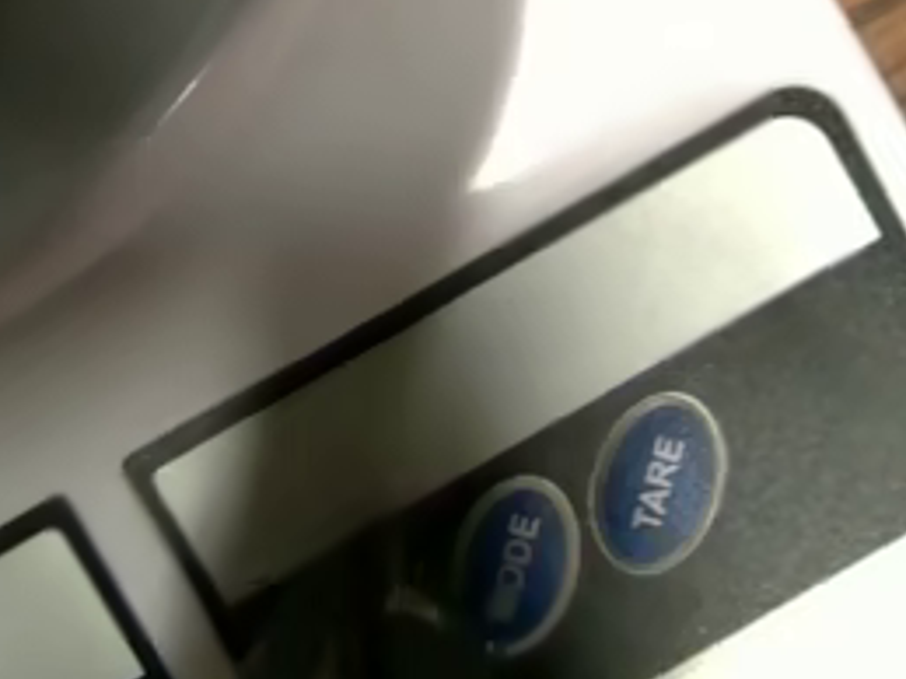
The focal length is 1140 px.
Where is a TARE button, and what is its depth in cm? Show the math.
Position in the image: (655, 481)
Opposite edges: (630, 568), (687, 395)
Apparent span = sqrt((687 - 630)^2 + (568 - 395)^2) = 182 px
Actual span ≈ 1.6 cm
Depth = focal length * actual span / apparent span = 1140 * 1.6 / 182 = 10.0 cm
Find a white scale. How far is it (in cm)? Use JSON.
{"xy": [564, 208], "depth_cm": 9.8}
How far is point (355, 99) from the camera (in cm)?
9.8
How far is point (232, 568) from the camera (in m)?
0.10
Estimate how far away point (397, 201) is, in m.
0.10
